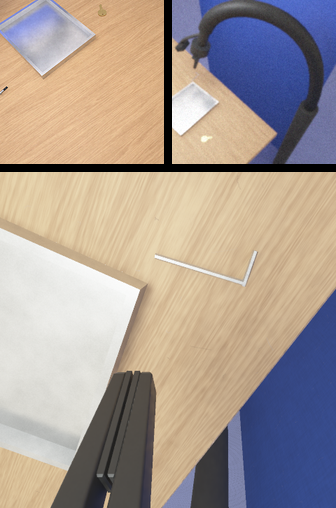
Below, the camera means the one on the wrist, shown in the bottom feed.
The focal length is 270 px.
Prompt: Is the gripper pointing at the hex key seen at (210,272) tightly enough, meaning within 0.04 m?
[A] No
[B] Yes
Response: [B] Yes

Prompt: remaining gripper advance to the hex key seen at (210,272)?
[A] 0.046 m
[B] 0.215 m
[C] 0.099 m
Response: [C] 0.099 m

